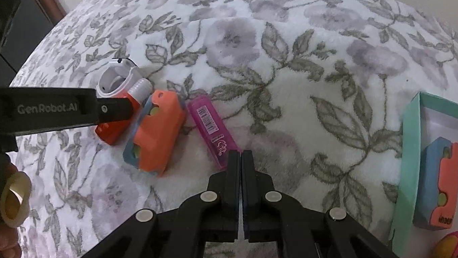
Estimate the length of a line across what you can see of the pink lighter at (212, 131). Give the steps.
True size: about 2.0 cm
Endpoints: (202, 137), (224, 125)
Size in the image = sqrt((224 - 202)^2 + (137 - 125)^2) = 25 px
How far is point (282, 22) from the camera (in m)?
0.23
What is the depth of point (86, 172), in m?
0.16
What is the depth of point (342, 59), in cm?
18.3
